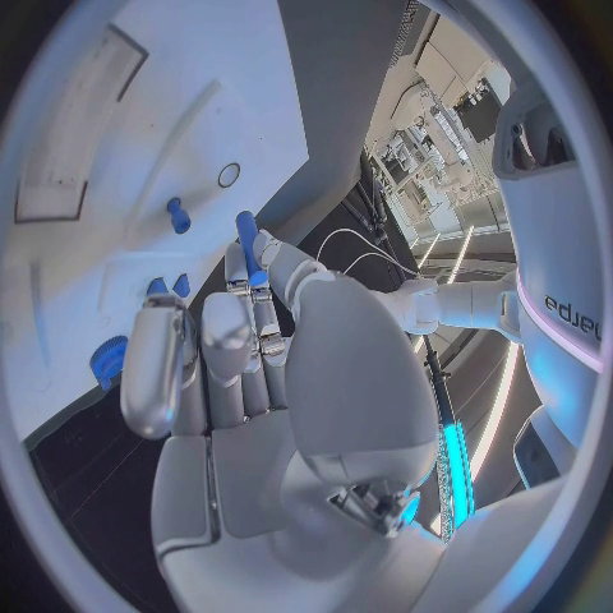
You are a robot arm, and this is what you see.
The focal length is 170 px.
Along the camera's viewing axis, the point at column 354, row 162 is 35.0 centimetres out.
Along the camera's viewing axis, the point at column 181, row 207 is 11.0 centimetres out.
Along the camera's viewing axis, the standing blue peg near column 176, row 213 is 9.8 centimetres out.
